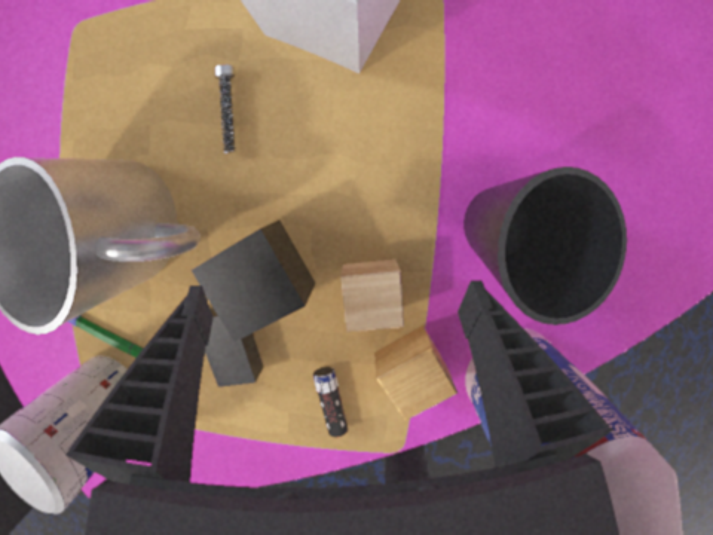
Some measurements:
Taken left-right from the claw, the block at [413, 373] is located four centimetres right.
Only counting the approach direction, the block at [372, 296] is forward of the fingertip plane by three centimetres.
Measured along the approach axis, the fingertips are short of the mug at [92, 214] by three centimetres.
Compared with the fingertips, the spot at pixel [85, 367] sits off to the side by eighteen centimetres left.
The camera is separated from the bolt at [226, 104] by twenty centimetres.
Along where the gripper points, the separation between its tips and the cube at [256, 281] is three centimetres.
